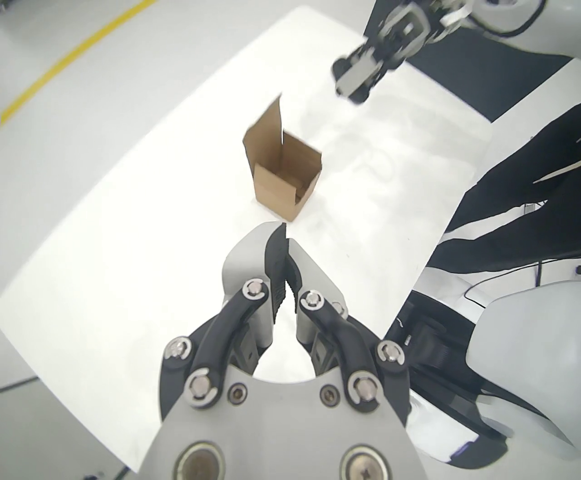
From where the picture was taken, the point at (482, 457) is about 0.598 metres away.
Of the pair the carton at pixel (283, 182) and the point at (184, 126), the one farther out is the point at (184, 126).
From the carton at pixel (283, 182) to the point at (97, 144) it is 1.384 metres.
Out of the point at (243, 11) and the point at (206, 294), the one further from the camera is the point at (243, 11).
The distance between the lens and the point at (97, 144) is 1.122 metres.
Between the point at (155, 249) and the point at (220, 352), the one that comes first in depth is the point at (220, 352).
